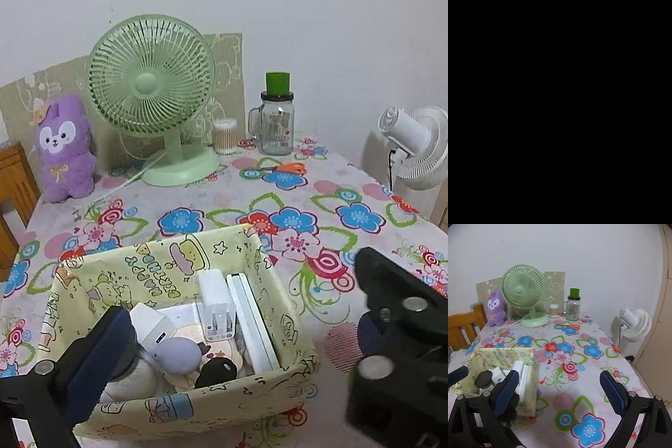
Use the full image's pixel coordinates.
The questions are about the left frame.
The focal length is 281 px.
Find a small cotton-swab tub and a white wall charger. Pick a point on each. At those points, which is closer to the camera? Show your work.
Small cotton-swab tub: at (225, 135), depth ≈ 61.8 cm
White wall charger: at (217, 302), depth ≈ 23.6 cm
Comparison: 23.6 < 61.8
Closer: white wall charger
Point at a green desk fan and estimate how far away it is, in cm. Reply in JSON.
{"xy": [152, 92], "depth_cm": 37.9}
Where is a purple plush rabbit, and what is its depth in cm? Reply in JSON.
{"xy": [63, 150], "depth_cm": 46.8}
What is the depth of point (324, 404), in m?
0.212
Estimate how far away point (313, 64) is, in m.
0.654
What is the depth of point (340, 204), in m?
0.458
